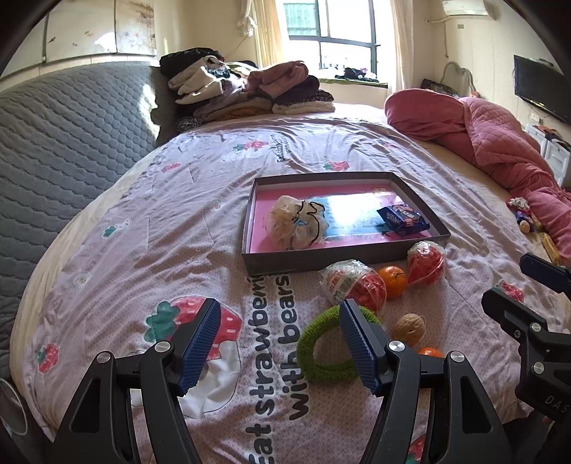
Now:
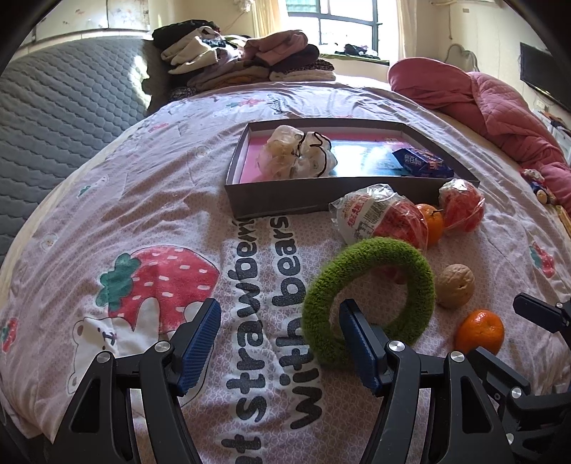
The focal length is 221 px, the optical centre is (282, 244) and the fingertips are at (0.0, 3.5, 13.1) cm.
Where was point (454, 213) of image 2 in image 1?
[416, 273]
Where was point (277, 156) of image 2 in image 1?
[280, 223]
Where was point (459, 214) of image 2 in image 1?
[419, 273]
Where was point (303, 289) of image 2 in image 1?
[298, 333]
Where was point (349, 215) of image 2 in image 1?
[329, 284]
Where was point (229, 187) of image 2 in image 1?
[245, 255]
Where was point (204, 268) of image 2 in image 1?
[230, 317]
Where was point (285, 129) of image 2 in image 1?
[286, 199]
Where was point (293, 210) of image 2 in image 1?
[293, 270]
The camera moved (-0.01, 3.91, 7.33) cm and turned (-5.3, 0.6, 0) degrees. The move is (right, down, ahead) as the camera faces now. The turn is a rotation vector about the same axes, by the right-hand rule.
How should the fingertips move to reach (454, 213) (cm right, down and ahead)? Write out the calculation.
Match in image 1: (416, 273)
Lens distortion: too large to triangulate
Estimated depth: about 14.8 cm
Right of the camera: about 15.0 cm
Down from the camera: about -2.7 cm
Offset = (right, down, depth) - fingertips = (15.0, -2.7, 14.8) - (0.0, 3.5, 13.1) = (15.0, -6.2, 1.7) cm
Would closing now pinch that exact spot? no
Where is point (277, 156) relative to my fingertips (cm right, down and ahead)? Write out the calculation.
Match in image 1: (280, 223)
Lens distortion: too large to triangulate
Estimated depth: about 22.8 cm
Right of the camera: about -0.5 cm
Down from the camera: about -9.7 cm
Offset = (right, down, depth) - fingertips = (-0.5, -9.7, 22.8) - (0.0, 3.5, 13.1) = (-0.5, -13.2, 9.7) cm
Would closing now pinch that exact spot? no
